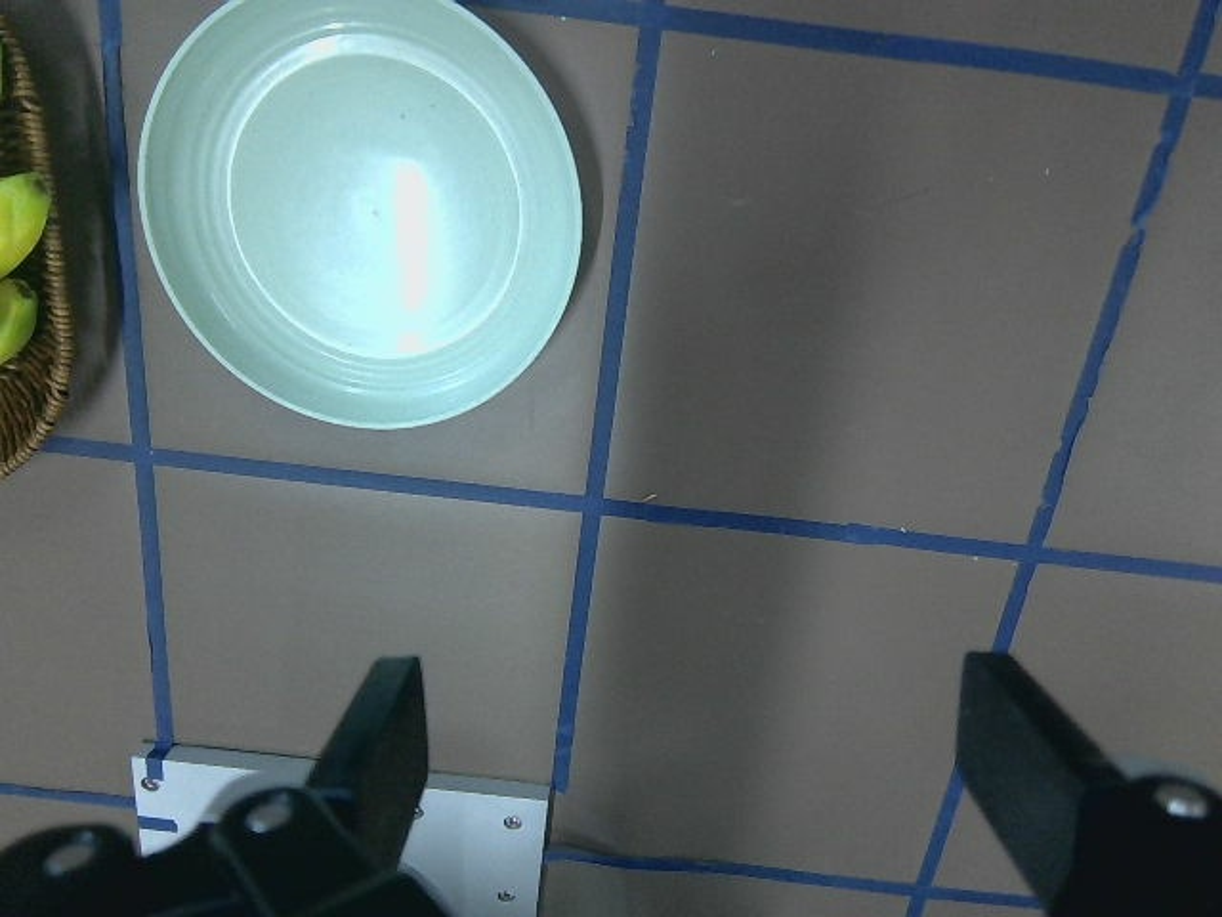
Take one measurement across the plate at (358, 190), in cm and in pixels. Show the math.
Physical size ≈ 19.5 cm
Edge pixels: (142, 213), (579, 213)
Size in pixels = 579 - 142 = 437 px
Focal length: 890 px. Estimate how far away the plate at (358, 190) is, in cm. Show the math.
Distance from the camera = focal length · physical size / size in pixels = 890 · 19.5 / 437 = 39.7 cm
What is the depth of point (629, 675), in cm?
51.2
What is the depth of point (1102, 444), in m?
0.456
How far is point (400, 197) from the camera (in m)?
0.411
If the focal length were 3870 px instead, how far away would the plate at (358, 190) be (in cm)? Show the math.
Distance from the camera = focal length · physical size / size in pixels = 3870 · 19.5 / 437 = 172.7 cm
